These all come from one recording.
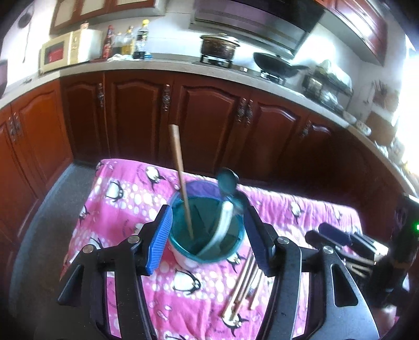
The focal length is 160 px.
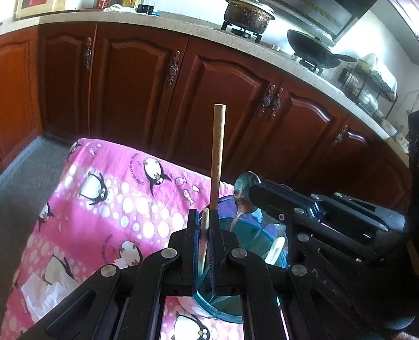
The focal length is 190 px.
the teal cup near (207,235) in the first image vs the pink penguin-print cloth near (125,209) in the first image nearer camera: the teal cup
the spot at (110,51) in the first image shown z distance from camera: 726 mm
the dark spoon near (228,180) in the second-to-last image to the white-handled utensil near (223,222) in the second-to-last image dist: 62 mm
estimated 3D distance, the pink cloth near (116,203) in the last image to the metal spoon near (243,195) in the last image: 201 mm
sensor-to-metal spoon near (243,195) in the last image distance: 154 mm
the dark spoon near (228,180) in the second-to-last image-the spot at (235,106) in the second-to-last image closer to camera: the dark spoon near (228,180) in the second-to-last image
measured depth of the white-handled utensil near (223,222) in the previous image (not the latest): 218 mm
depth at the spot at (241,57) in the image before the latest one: 1031 mm
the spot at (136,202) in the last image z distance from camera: 278 mm
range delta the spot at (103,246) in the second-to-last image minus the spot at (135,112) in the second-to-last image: -547 mm
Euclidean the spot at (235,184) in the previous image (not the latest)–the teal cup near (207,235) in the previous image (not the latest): 98 mm
